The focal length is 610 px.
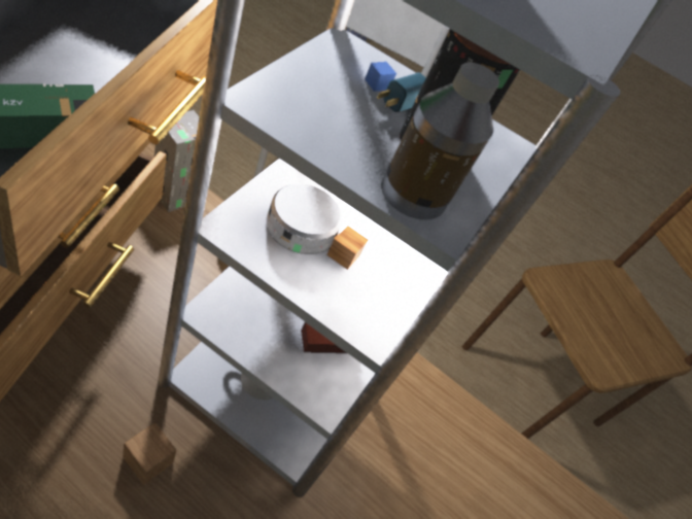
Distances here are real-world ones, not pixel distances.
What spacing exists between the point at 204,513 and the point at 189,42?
0.61m

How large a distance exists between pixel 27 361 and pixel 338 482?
1.565 feet

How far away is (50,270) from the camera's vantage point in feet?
2.80

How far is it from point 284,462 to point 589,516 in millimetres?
517

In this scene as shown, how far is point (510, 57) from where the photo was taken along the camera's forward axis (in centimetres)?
38.4

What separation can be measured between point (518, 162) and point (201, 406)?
58.3 centimetres

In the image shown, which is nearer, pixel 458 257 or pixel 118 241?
pixel 458 257

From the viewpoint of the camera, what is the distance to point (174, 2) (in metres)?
0.74

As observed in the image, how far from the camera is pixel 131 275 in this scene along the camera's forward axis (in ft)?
3.38

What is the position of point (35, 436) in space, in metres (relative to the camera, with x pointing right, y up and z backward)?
(-0.433, -0.247, -0.819)

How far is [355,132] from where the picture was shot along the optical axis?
56.2cm

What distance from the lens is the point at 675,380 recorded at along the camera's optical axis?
2.54m

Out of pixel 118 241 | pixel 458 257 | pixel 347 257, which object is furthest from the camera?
pixel 118 241

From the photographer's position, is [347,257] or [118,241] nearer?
[347,257]

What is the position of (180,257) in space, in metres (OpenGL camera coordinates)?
(-0.190, 0.002, -0.686)

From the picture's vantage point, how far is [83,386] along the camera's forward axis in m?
0.88

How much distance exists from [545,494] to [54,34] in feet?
3.23

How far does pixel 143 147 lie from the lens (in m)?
0.91

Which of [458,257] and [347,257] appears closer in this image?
[458,257]

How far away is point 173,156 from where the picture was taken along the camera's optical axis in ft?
3.42

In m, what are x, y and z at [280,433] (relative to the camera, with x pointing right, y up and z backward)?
(-0.100, -0.265, -0.920)

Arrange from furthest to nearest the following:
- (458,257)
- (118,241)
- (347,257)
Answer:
(118,241) → (347,257) → (458,257)

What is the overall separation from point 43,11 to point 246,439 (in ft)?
2.07
